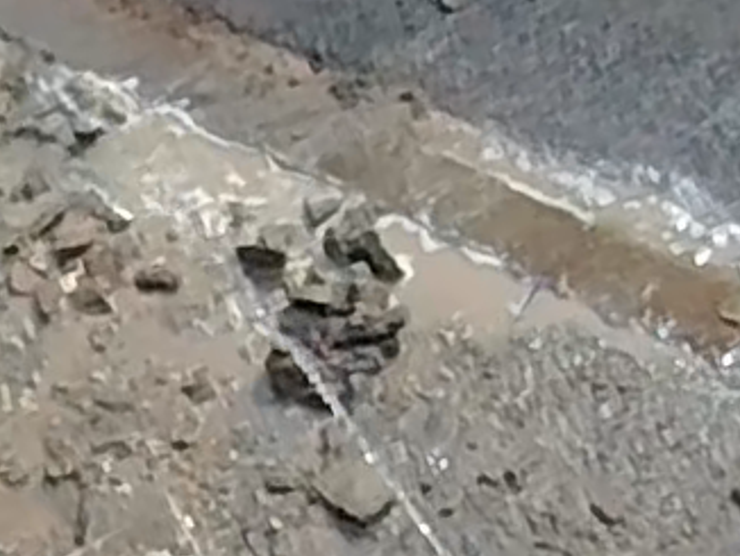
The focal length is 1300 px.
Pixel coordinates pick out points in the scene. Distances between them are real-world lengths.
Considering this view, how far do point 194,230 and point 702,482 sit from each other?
82.8 centimetres

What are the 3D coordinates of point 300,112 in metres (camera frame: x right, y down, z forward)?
(-0.114, -0.270, 2.144)

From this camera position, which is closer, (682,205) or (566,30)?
(682,205)

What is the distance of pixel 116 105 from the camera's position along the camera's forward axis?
85.63 inches

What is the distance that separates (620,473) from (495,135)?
673 mm

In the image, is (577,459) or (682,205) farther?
(682,205)

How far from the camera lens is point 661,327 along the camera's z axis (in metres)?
1.826

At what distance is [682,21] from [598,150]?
347mm

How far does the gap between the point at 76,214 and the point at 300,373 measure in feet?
1.561

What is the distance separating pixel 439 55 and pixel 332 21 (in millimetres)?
207

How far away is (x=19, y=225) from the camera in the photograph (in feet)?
6.559

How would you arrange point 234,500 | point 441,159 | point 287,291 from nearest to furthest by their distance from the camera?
point 234,500 → point 287,291 → point 441,159

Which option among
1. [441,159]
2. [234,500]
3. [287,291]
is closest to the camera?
[234,500]

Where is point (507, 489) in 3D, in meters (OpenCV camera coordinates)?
(0.175, 0.270, 1.656)

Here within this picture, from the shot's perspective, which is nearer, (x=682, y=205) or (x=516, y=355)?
(x=516, y=355)

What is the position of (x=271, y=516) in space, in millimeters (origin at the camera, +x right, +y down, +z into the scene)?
(-126, 306, 1645)

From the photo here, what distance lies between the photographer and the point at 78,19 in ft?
7.667

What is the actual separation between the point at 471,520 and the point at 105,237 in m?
0.736

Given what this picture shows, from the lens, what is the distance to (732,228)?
1966 millimetres

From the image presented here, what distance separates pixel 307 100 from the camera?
2164 millimetres

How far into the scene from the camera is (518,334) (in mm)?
1830

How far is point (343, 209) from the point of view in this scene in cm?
198.1

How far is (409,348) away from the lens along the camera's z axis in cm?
180.9
